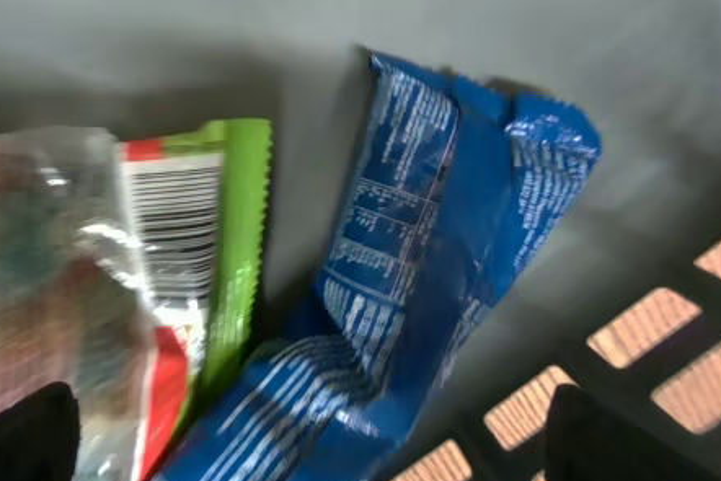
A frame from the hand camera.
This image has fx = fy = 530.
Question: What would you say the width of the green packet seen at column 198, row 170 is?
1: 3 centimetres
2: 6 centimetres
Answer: 1

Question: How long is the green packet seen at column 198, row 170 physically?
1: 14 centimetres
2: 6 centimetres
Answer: 2

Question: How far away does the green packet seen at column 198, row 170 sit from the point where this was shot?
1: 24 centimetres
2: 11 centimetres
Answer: 2

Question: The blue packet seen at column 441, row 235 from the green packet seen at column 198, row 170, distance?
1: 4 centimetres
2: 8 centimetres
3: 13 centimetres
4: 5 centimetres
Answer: 4

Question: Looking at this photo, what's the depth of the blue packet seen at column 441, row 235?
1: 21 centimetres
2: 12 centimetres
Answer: 2

